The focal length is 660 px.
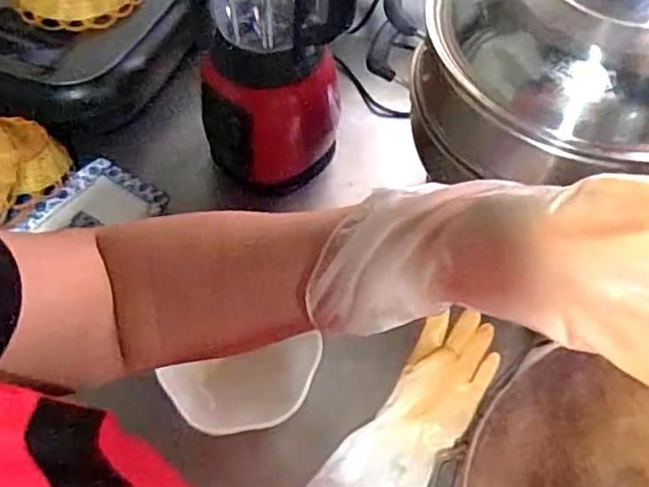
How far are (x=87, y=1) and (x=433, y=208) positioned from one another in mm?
732

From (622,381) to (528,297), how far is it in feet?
1.455

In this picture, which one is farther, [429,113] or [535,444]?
[429,113]

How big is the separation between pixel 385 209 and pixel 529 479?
0.420 metres

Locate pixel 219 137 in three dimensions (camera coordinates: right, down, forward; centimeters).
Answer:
(-13.9, -14.1, 85.8)

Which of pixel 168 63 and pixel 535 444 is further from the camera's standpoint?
pixel 168 63

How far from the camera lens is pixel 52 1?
0.874 meters

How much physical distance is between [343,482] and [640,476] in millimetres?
285

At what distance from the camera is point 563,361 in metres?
0.705

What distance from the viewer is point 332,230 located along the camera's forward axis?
358 millimetres

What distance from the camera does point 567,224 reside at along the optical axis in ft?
0.921

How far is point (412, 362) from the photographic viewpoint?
0.745m

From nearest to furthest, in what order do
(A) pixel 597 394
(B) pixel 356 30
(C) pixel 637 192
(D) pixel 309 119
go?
(C) pixel 637 192 → (A) pixel 597 394 → (D) pixel 309 119 → (B) pixel 356 30

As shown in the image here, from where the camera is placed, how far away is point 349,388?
778 mm

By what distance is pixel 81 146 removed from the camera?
0.919 meters

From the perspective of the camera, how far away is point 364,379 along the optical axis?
2.561ft

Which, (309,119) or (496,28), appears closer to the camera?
(496,28)

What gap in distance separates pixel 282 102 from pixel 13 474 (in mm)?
602

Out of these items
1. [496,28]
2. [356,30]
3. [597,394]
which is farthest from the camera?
[356,30]

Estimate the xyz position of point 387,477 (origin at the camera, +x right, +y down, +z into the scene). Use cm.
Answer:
(6.4, 23.4, 69.4)

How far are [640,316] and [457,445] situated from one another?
460 millimetres

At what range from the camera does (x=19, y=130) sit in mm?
852

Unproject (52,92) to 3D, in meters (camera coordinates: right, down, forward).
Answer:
(-0.359, -0.200, 0.852)
